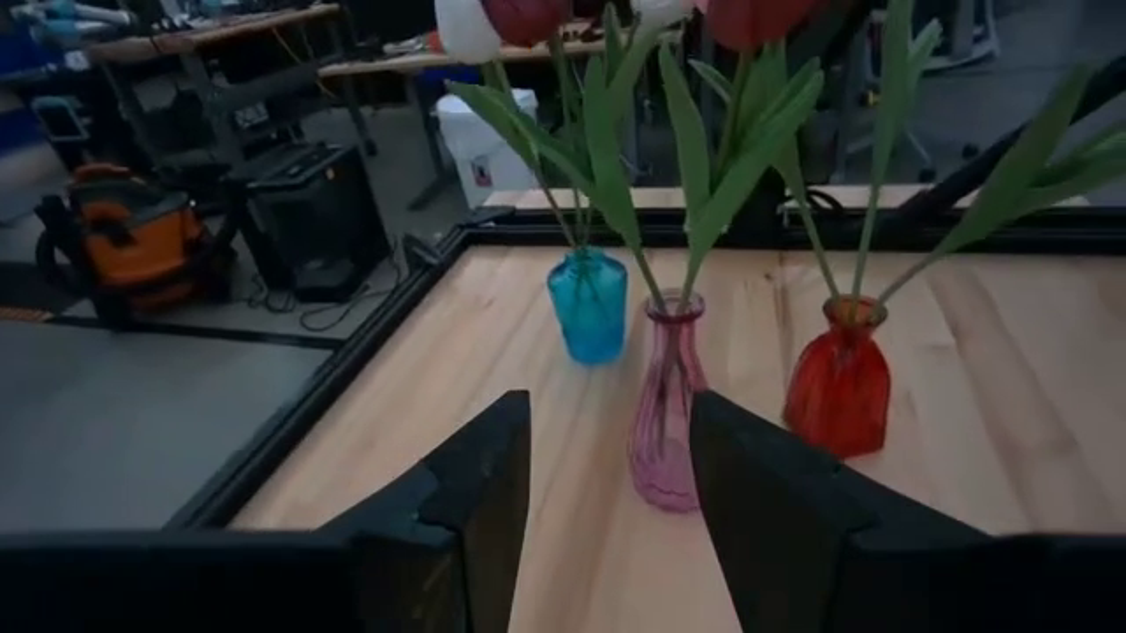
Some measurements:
Q: If the picture were flipped upside down, would the red vase seen at column 834, row 414 be above the blue vase seen at column 588, row 278?
A: yes
Q: In which direction, left or right, would the red vase seen at column 834, row 414 travel across the frame if it were taken away from the middle?
A: right
Q: To narrow the gap between the red vase seen at column 834, row 414 and the blue vase seen at column 588, row 278 by nudging only the blue vase seen at column 588, row 278, which side of the blue vase seen at column 588, row 278 do you touch, left or right, in the camera's view?
A: left
